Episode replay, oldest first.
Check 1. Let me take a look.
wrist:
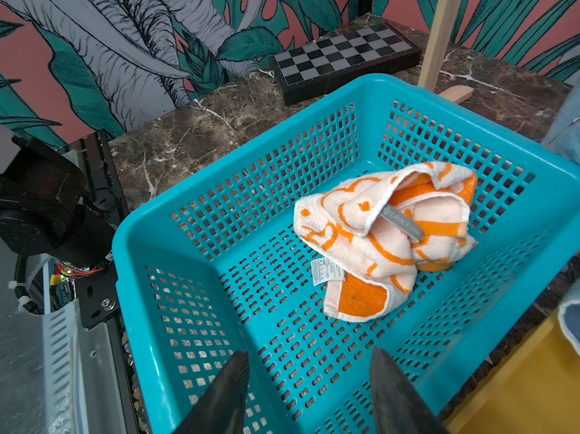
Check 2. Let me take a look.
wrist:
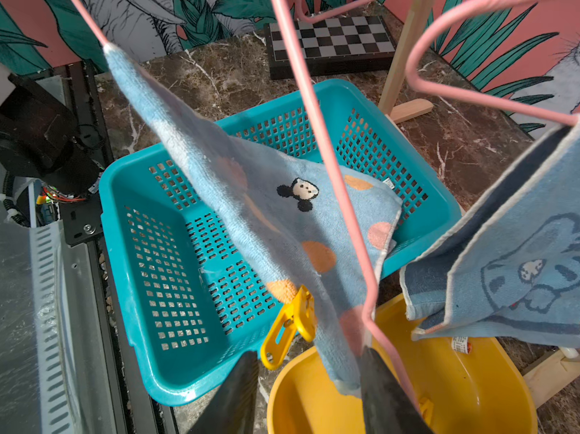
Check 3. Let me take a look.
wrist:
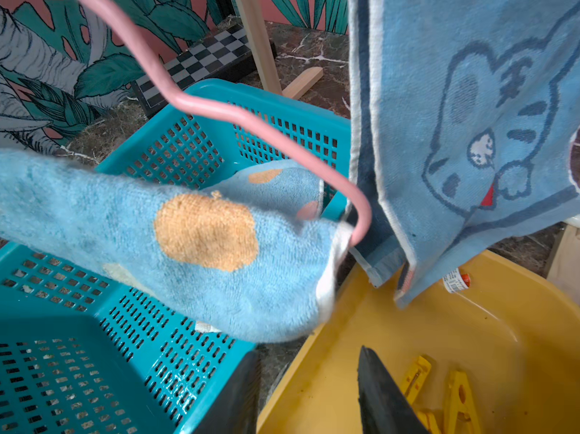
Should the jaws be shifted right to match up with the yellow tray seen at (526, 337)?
Yes.

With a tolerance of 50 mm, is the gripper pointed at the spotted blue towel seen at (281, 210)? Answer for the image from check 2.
Yes.

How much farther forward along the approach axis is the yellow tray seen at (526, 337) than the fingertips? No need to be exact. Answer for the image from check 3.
Ignoring sideways offset, the yellow tray seen at (526, 337) is ahead of the fingertips along the tool axis by 81 mm.

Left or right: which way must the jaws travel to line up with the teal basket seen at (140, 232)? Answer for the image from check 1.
Aligning the TCP with the teal basket seen at (140, 232) requires a shift to the left.

